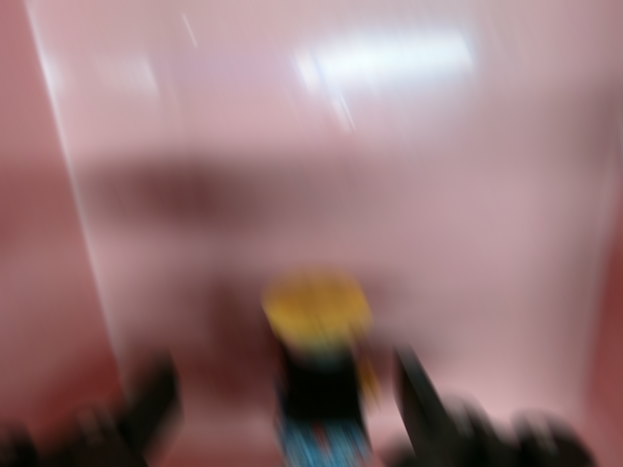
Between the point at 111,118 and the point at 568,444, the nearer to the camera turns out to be the point at 568,444.
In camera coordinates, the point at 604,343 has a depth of 16 cm.
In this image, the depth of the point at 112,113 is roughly 15 cm.
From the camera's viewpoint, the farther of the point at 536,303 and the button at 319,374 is the point at 536,303.
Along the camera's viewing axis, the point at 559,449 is 9 cm out.
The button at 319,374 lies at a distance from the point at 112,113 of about 13 cm.
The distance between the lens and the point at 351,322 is 14 cm.
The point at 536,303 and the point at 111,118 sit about 20 cm from each other.
